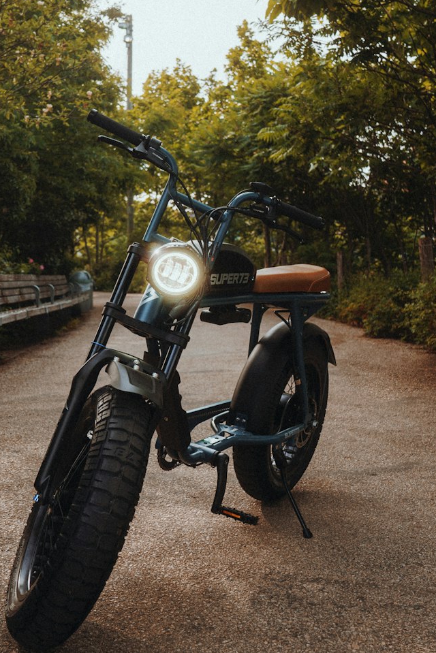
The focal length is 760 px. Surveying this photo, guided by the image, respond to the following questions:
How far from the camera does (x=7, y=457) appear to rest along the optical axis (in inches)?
178

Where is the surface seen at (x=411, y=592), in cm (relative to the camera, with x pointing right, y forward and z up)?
(70, 282, -96)

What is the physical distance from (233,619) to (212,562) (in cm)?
47

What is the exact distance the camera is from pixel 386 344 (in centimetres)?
1057

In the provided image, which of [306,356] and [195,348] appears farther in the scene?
[195,348]

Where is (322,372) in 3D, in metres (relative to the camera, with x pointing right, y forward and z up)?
(0.54, 3.94, -0.23)

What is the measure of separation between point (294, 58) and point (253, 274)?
381 inches

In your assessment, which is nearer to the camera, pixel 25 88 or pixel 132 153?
pixel 132 153

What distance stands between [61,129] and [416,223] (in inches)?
340

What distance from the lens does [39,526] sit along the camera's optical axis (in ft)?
7.91

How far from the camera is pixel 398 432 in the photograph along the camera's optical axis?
17.8ft

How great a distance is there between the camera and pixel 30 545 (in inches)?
95.1

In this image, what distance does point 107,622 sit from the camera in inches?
99.9

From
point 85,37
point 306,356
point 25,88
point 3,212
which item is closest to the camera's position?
point 306,356

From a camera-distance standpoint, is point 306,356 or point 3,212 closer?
point 306,356

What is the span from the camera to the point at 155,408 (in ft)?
7.74

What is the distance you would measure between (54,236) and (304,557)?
17.6m

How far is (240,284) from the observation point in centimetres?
315

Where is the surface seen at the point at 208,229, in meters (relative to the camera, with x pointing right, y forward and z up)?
(-0.04, 2.85, 0.37)

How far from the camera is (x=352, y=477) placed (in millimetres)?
4287

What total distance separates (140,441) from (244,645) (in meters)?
0.73

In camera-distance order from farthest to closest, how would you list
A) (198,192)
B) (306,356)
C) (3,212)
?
(198,192) > (3,212) > (306,356)

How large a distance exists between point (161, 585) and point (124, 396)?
89 cm
